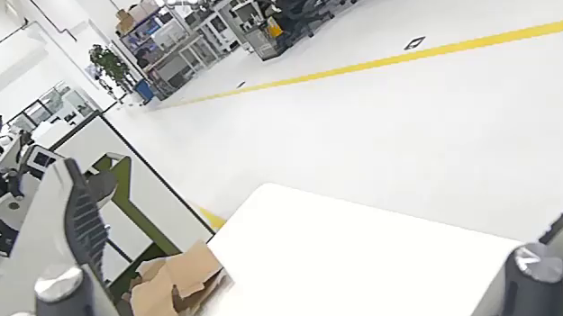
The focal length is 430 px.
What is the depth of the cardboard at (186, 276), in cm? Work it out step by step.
Actual size ≈ 14.7 cm
Opposite edges: (133, 311), (216, 258)
Apparent size = √((216 - 133)² + (311 - 258)²) = 98 px
Depth = focal length × actual size / apparent size = 430 × 14.7 / 98 = 64.5 cm
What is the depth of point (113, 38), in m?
4.425
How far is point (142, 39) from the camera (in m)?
4.349
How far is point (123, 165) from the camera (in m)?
0.929
